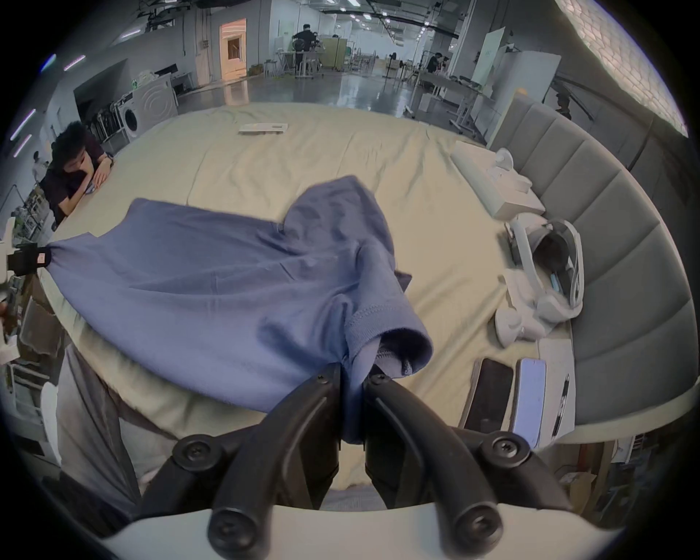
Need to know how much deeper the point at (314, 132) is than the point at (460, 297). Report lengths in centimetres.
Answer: 22 cm
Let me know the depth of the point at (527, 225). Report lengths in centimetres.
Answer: 33 cm
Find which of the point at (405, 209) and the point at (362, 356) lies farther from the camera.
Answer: the point at (405, 209)
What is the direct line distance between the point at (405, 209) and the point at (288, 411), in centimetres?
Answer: 39 cm
